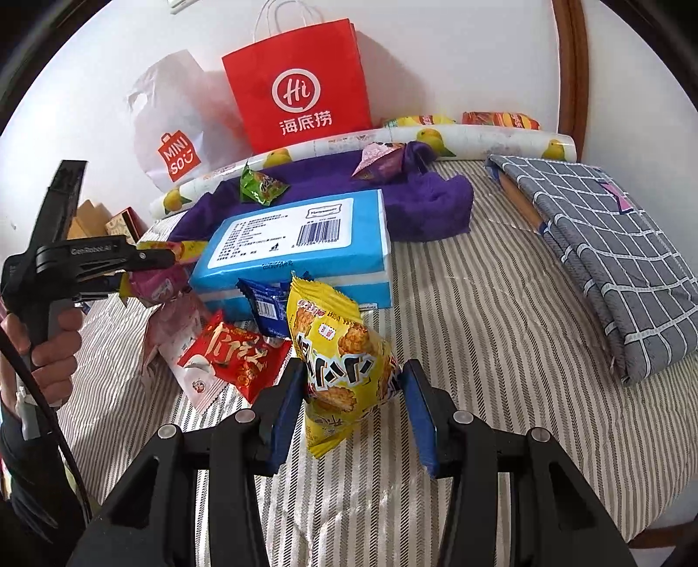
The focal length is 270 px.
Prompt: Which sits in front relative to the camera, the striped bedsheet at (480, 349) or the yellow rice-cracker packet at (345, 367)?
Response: yellow rice-cracker packet

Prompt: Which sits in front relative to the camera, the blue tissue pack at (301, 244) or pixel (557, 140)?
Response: blue tissue pack at (301, 244)

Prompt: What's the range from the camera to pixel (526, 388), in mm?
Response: 137

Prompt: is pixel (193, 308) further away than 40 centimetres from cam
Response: No.

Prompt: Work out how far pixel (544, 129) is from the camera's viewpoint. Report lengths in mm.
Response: 425

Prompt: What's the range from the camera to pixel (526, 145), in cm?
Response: 33.4

